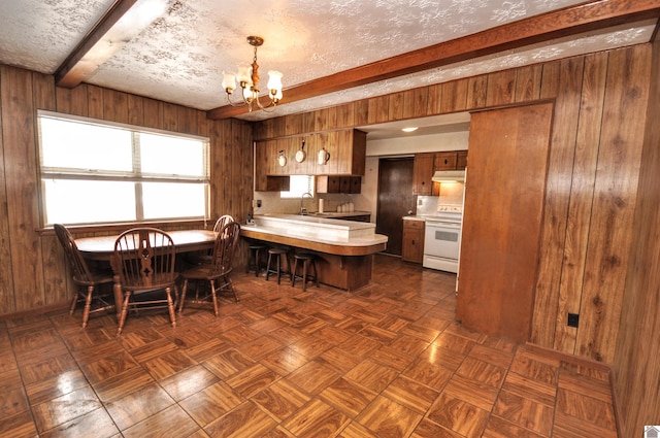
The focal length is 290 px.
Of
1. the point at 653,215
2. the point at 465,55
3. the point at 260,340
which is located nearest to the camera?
the point at 653,215

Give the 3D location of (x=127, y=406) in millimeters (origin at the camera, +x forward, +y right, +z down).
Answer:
(1714, -1189, 1102)

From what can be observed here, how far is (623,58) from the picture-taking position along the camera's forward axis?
210 centimetres

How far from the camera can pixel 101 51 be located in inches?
86.7

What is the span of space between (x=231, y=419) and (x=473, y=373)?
66.5 inches

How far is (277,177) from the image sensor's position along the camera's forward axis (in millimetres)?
5145

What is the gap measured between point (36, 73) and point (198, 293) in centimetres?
274

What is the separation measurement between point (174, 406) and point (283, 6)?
2.46 m

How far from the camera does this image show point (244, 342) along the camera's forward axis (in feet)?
8.13

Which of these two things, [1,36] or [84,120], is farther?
[84,120]

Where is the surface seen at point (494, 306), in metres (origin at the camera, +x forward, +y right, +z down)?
(2.72, 1.53, 0.82)

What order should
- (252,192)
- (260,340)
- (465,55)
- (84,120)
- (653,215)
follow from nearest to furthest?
(653,215) → (465,55) → (260,340) → (84,120) → (252,192)

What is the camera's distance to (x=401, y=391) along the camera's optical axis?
1.93m

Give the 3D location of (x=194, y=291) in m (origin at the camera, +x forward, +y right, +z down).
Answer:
(3.71, -1.72, 0.92)

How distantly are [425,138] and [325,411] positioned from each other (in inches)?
180

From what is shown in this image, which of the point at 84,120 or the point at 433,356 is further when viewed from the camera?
the point at 84,120

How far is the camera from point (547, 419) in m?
1.73

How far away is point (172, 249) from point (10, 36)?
198 cm

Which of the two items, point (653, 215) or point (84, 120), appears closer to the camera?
point (653, 215)

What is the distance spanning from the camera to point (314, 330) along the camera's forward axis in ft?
8.96

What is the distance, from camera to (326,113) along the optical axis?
12.8 ft

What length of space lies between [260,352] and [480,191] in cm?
241

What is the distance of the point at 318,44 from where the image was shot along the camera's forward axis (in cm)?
219
